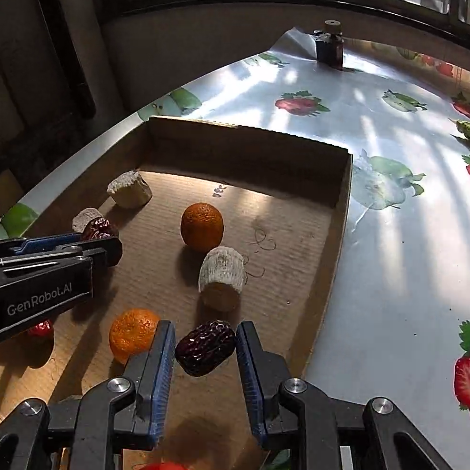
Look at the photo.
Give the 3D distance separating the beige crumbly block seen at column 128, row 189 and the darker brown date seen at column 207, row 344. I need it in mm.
159 mm
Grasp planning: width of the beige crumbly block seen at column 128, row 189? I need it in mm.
31 mm
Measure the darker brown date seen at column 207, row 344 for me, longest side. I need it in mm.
25 mm
